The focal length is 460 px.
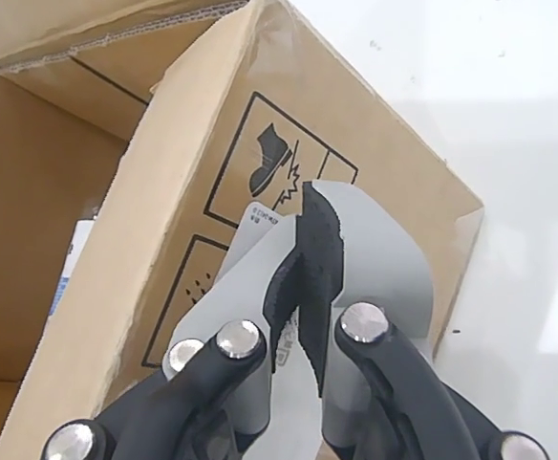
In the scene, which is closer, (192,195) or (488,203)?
(192,195)

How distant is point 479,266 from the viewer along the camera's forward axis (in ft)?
0.686

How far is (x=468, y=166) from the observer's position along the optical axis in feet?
0.748

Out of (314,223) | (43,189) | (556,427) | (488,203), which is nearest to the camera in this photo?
(314,223)

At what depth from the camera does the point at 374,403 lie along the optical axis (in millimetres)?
79

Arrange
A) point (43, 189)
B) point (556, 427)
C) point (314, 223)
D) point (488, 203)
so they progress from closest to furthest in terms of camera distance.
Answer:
point (314, 223) → point (556, 427) → point (488, 203) → point (43, 189)

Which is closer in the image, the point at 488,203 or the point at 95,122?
the point at 488,203

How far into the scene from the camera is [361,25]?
313 millimetres

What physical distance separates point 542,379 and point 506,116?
127mm

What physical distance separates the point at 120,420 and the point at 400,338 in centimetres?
4.9

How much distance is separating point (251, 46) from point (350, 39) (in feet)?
0.728

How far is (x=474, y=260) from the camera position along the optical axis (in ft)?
0.694

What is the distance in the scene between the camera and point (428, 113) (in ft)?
0.834

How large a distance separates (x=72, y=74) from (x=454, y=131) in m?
0.212

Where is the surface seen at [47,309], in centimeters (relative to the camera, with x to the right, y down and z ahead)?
(-18.7, 6.4, 37.6)

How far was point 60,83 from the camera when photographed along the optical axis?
0.288 metres

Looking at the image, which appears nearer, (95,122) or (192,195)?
(192,195)

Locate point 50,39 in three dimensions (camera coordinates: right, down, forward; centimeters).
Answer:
(-11.5, -9.4, 22.9)

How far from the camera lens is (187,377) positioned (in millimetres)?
78

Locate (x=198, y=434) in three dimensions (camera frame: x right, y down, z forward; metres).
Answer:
(-0.013, 0.033, 0.074)

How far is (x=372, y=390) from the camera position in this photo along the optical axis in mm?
79

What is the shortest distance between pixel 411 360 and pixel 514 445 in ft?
0.066

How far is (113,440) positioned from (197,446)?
1.3 centimetres
